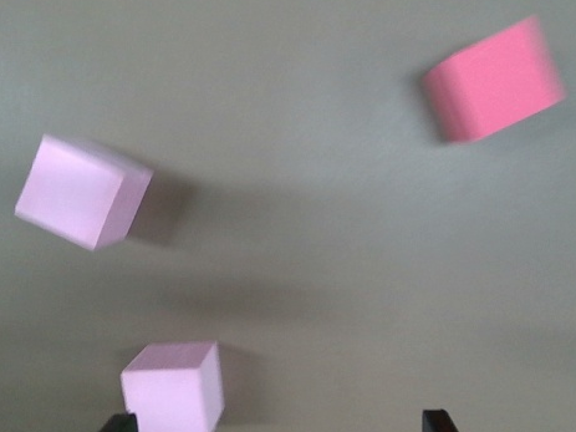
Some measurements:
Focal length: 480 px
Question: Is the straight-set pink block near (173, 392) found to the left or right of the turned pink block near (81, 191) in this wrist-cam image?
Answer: right

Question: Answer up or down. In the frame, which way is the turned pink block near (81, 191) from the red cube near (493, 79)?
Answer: down

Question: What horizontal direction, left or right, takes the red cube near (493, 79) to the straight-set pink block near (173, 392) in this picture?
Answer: left

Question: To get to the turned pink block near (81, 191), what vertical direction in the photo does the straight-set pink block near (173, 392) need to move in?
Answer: up

